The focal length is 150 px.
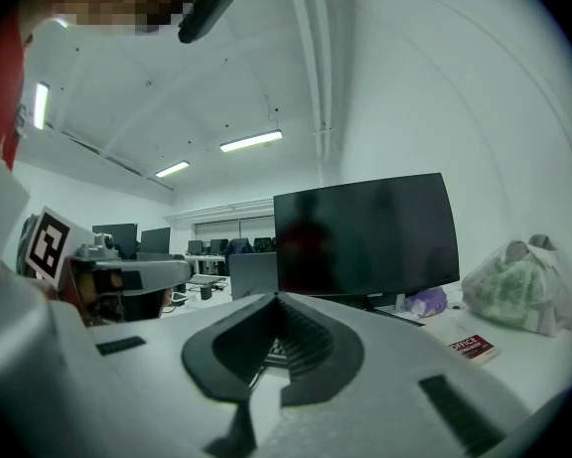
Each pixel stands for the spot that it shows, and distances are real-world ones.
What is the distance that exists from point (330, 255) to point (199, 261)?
445.6 cm

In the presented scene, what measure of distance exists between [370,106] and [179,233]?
5.65 m

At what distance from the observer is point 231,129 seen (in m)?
2.57

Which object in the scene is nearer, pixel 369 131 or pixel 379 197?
pixel 379 197

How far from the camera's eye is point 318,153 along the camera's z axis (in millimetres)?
2982

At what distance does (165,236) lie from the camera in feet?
3.31

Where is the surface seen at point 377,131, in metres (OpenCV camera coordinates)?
(0.876, -0.891, 1.113)

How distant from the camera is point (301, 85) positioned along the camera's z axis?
1752 millimetres

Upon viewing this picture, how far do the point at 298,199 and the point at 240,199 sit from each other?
3.56 meters

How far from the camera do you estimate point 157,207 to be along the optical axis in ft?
12.29

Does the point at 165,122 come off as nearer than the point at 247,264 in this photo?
No

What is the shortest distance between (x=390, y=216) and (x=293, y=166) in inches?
136.44

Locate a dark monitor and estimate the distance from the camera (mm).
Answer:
(368, 237), 428 mm

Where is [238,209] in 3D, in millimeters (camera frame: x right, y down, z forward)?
(-1274, -532, 3863)

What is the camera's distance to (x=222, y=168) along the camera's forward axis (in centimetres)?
378.8

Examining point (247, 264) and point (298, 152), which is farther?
point (298, 152)

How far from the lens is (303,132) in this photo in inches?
109.92

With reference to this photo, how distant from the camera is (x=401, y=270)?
1.273 feet
